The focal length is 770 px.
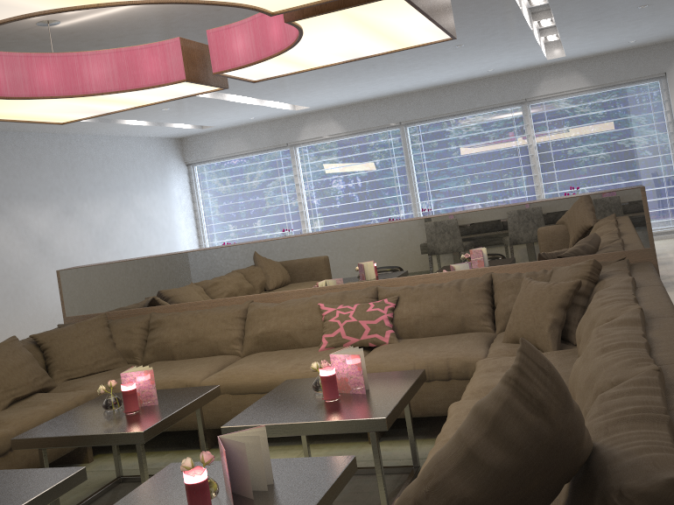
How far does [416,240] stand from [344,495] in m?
1.66

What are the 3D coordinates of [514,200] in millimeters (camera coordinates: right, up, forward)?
(2464, 721, 10760)

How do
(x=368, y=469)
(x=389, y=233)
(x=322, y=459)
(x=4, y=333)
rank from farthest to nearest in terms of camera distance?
(x=4, y=333) → (x=389, y=233) → (x=368, y=469) → (x=322, y=459)

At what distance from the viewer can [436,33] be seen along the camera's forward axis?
11.9 feet

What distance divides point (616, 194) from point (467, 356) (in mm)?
1273

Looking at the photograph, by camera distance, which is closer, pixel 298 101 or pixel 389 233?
pixel 389 233

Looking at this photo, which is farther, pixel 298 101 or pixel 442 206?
pixel 442 206

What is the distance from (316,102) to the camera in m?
10.3

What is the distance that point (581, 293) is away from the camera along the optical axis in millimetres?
3560

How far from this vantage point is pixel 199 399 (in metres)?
3.55

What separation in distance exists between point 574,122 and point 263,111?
13.8ft

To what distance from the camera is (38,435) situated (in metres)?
3.33

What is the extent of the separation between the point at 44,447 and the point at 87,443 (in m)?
0.22

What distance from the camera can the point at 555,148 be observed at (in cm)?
1049

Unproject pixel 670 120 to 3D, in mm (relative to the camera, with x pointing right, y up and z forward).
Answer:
(4307, 1708, 9925)

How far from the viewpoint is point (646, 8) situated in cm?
712

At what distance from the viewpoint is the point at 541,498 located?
4.84ft

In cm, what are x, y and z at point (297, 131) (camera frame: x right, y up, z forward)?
(-60, 181, 1148)

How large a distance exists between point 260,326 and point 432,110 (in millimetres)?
7007

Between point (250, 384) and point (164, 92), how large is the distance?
5.25 ft

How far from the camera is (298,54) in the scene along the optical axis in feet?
11.9

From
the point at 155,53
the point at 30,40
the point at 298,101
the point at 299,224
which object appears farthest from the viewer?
the point at 299,224

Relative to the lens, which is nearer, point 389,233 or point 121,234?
point 389,233
